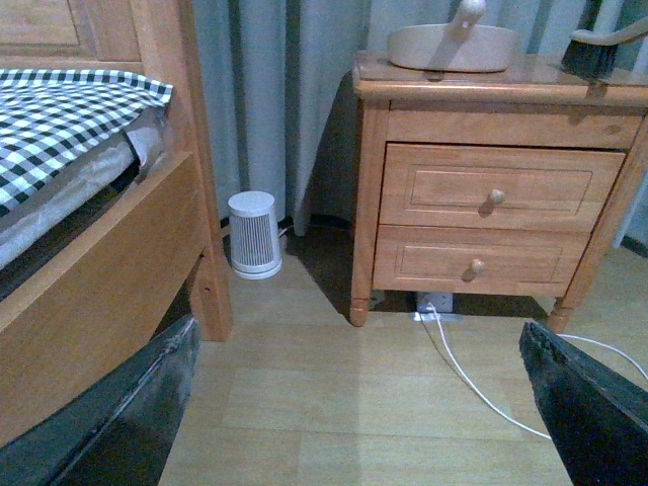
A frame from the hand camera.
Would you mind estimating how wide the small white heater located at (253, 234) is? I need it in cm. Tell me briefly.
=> About 12.4 cm, judging by the image.
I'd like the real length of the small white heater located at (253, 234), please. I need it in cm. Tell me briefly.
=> Estimated 22.6 cm.
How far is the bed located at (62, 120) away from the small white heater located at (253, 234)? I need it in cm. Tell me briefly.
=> 60.6 cm or so.
